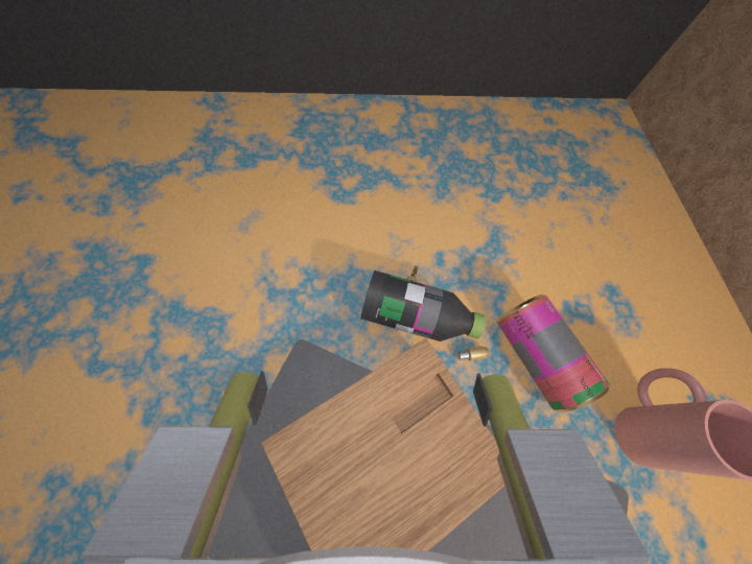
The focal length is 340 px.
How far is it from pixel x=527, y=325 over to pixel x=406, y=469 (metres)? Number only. 0.202
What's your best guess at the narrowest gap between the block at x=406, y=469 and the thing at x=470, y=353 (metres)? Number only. 0.037
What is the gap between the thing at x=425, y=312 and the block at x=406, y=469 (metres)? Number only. 0.011
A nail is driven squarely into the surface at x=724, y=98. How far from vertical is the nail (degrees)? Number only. 90
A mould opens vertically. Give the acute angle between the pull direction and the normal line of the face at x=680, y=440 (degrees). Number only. 90
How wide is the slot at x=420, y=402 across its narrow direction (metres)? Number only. 0.027
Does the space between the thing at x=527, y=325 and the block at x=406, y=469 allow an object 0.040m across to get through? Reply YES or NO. YES
